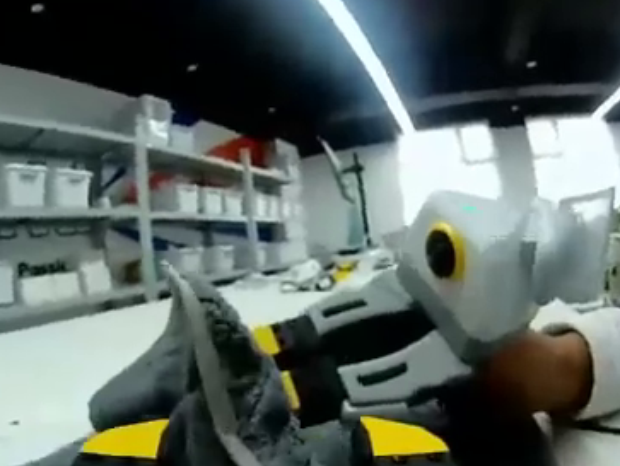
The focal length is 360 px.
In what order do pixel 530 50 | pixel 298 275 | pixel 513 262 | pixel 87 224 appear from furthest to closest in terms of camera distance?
pixel 530 50
pixel 87 224
pixel 298 275
pixel 513 262

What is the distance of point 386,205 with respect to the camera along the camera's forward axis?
591.2 cm

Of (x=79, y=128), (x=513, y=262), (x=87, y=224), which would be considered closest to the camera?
(x=513, y=262)

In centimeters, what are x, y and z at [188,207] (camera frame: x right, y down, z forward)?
(-105.1, -23.4, 304.4)

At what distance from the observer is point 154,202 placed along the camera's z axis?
3004 mm

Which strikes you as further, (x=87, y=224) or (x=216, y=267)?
(x=216, y=267)

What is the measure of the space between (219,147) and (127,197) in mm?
1831

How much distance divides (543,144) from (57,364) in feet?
19.909

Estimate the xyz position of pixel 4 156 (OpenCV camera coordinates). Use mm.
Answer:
(-2153, -624, 1882)

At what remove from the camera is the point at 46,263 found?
2.195 metres

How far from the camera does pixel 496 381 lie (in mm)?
171

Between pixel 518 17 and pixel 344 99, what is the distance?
260.6cm

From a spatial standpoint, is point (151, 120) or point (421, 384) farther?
point (151, 120)

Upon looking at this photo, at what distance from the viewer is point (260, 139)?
550.0 centimetres

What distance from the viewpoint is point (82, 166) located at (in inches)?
101.47

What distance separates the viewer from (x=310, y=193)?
6.352 metres

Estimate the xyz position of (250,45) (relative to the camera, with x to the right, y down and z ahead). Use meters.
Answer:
(-0.506, -1.793, 3.088)

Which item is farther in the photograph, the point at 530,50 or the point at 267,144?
the point at 267,144

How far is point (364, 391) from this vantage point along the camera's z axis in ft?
0.497

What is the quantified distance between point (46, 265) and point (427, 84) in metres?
4.839

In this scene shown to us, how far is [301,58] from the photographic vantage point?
11.438 feet

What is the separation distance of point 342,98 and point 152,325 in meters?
4.419

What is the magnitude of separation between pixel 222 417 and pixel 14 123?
228.4cm
